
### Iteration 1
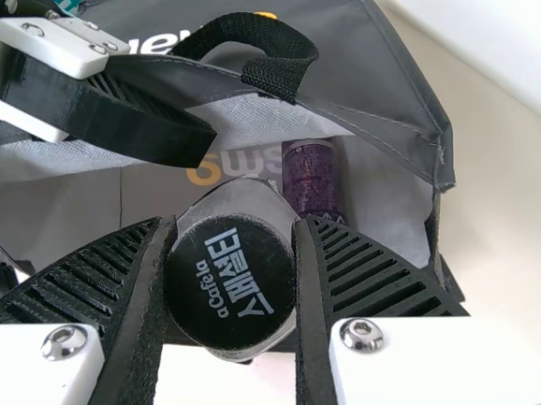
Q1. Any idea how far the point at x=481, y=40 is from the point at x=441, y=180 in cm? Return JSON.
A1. {"answer_cm": 29.6}

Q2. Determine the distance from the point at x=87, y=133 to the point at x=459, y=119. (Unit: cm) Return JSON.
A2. {"answer_cm": 38.8}

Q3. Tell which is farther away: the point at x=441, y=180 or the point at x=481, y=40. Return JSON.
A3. {"answer": "point at x=481, y=40"}

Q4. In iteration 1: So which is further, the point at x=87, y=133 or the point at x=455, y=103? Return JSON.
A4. {"answer": "point at x=455, y=103"}

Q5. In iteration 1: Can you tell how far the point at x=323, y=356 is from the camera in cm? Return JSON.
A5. {"answer_cm": 6.5}


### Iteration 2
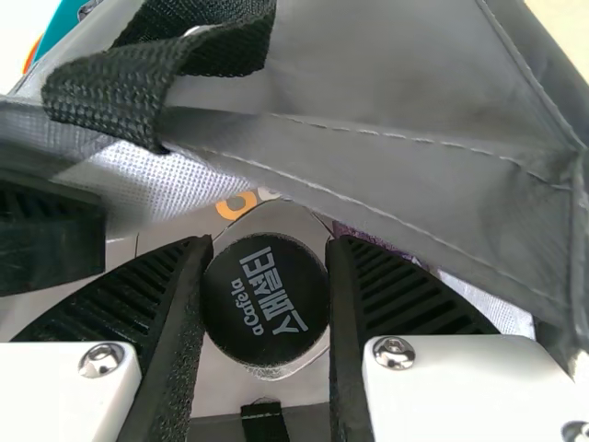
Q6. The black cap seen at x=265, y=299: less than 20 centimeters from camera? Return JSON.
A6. {"answer": true}


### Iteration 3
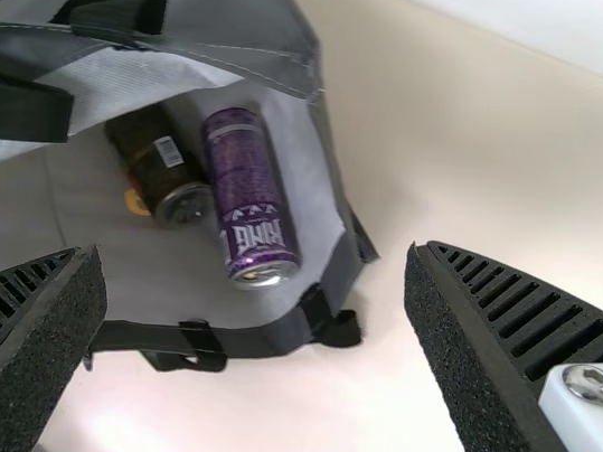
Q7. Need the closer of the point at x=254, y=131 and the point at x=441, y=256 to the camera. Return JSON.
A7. {"answer": "point at x=441, y=256"}

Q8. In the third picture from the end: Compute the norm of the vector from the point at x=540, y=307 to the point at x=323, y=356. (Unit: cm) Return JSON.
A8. {"answer_cm": 35.8}

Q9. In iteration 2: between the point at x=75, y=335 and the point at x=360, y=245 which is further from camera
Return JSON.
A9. {"answer": "point at x=360, y=245"}

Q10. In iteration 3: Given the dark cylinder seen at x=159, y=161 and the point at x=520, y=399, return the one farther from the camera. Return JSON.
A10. {"answer": "dark cylinder seen at x=159, y=161"}

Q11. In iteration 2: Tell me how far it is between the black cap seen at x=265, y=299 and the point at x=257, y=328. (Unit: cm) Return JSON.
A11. {"answer_cm": 0.9}

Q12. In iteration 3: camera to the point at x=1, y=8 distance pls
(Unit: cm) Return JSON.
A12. {"answer_cm": 38.5}

